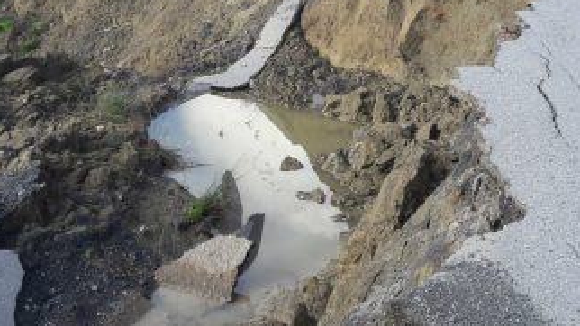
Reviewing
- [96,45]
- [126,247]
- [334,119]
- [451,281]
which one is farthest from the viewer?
[96,45]

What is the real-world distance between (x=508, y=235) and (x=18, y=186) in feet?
17.9

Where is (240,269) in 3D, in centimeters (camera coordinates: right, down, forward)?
(-41, 91, 762)

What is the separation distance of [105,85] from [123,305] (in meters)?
5.65

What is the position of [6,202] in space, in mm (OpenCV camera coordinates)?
(-2559, 341, 8154)

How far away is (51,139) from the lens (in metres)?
9.32

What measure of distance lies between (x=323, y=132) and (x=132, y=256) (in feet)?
9.36

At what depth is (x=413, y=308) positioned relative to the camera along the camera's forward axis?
3.88 metres

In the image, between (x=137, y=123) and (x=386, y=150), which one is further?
(x=137, y=123)

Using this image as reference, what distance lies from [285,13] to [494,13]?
3.99 m

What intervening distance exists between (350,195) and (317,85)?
265 centimetres

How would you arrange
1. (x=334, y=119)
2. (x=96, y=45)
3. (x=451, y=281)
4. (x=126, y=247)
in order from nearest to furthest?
(x=451, y=281) → (x=126, y=247) → (x=334, y=119) → (x=96, y=45)

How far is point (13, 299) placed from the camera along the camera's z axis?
23.5 ft

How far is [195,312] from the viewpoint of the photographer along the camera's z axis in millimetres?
7292

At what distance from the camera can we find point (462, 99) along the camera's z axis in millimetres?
6200

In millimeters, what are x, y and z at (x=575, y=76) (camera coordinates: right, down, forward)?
(2098, -630, 6136)

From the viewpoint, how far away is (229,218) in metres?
8.50

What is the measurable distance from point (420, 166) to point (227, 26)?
7.49 metres

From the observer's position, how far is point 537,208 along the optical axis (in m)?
4.50

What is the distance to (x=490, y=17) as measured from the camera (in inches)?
342

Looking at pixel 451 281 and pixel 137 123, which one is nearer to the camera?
pixel 451 281

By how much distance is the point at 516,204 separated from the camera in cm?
459

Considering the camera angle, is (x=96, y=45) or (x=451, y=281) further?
(x=96, y=45)
